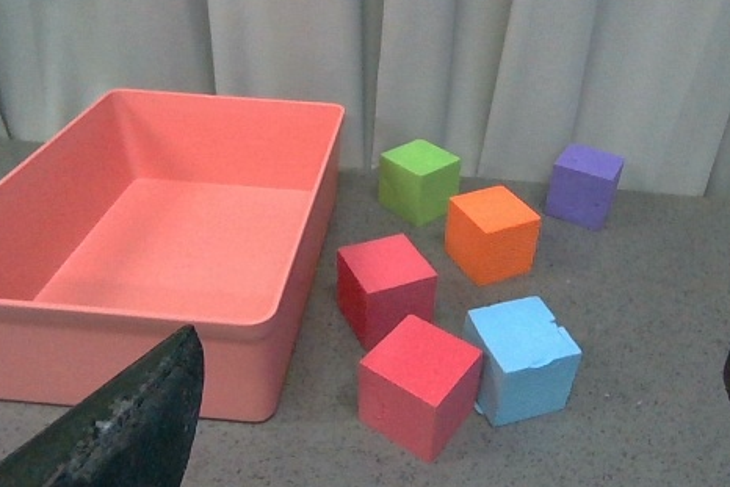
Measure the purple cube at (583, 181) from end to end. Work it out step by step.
Physical size ≈ 7.9 cm
Edges: (570, 220), (594, 149)
Size in the image = √((594 − 570)² + (220 − 149)²) = 75 px
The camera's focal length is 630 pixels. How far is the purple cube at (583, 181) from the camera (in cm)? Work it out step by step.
Depth = focal length × physical size / size in the image = 630 × 7.9 / 75 = 66.4 cm
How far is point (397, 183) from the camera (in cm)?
63.8
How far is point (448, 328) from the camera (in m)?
0.516
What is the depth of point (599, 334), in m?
0.519
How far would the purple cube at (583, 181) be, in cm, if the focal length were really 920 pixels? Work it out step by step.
Depth = focal length × physical size / size in the image = 920 × 7.9 / 75 = 96.9 cm
